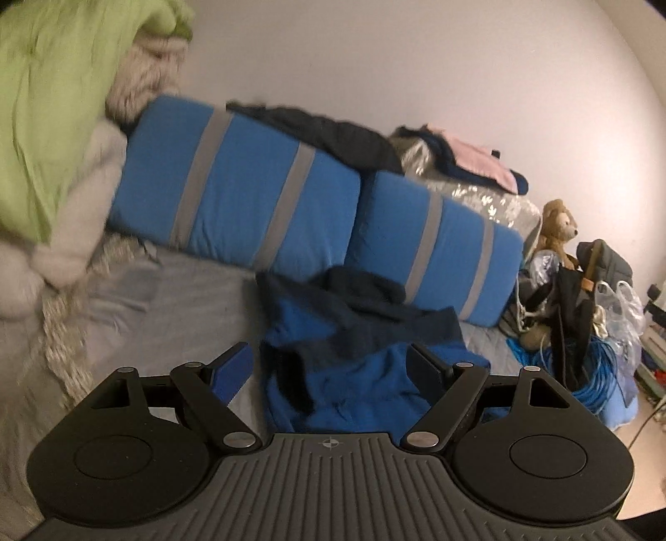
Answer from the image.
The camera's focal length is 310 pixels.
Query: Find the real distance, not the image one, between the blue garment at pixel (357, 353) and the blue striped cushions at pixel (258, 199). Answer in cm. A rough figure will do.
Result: The distance separating the blue garment at pixel (357, 353) and the blue striped cushions at pixel (258, 199) is roughly 35 centimetres.
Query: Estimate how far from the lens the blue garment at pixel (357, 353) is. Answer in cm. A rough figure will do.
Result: Looking through the camera, the blue garment at pixel (357, 353) is about 49 centimetres away.
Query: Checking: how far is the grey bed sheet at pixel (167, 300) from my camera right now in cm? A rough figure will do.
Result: The camera sees the grey bed sheet at pixel (167, 300) at a depth of 47 centimetres.
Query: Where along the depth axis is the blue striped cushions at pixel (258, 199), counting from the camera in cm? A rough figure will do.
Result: Measured from the camera, the blue striped cushions at pixel (258, 199) is 59 centimetres away.
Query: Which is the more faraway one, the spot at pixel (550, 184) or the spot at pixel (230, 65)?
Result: Of the pair the spot at pixel (550, 184) and the spot at pixel (230, 65), the one farther out is the spot at pixel (550, 184).
